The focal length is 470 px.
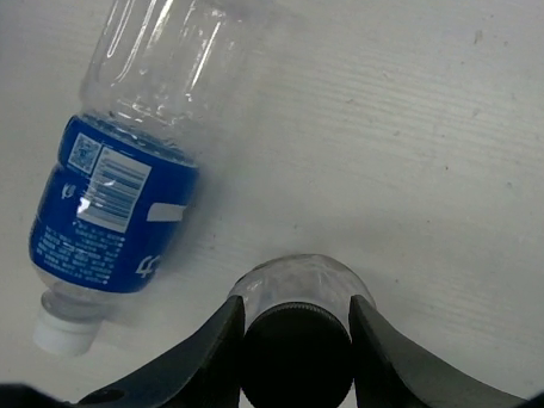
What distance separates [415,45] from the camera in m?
0.243

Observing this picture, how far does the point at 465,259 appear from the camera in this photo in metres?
0.246

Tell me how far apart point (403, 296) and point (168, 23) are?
0.193 metres

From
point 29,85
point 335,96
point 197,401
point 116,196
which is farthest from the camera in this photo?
point 29,85

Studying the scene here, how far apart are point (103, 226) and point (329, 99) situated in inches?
5.08

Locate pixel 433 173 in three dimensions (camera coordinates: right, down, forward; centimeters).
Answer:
(8.6, -1.6, 24.6)

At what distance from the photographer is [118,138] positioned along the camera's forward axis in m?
0.215

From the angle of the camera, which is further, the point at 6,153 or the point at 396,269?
the point at 6,153

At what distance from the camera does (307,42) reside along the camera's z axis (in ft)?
0.821

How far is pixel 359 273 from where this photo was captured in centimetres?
25.4

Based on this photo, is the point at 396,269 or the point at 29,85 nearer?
the point at 396,269

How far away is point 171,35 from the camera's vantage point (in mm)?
259

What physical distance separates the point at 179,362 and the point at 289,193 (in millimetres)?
170

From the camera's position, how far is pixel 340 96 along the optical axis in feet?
0.819

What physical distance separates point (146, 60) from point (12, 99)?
8.0 centimetres

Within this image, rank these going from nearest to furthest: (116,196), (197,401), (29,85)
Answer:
(197,401) → (116,196) → (29,85)

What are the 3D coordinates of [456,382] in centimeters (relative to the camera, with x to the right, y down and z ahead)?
(3.2, 3.1, 7.7)

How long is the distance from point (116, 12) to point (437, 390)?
25.6 cm

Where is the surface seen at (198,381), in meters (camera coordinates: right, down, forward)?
(-0.013, 0.031, 0.081)

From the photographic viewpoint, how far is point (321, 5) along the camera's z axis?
0.814 ft

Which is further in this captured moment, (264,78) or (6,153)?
(6,153)

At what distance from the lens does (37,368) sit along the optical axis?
0.283 meters

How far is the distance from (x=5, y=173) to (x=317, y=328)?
231 millimetres
